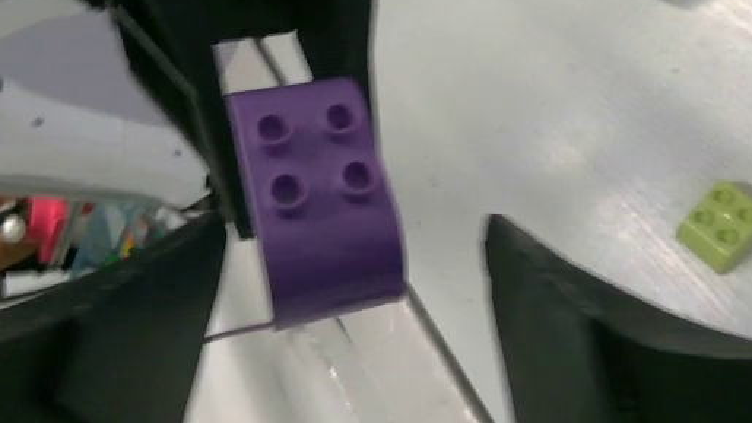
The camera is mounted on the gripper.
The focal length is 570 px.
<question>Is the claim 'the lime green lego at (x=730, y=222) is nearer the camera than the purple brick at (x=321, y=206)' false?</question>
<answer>yes</answer>
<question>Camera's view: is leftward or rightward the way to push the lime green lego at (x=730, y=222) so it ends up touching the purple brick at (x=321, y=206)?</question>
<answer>leftward</answer>
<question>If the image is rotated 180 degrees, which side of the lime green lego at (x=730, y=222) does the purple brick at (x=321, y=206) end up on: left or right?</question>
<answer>right</answer>
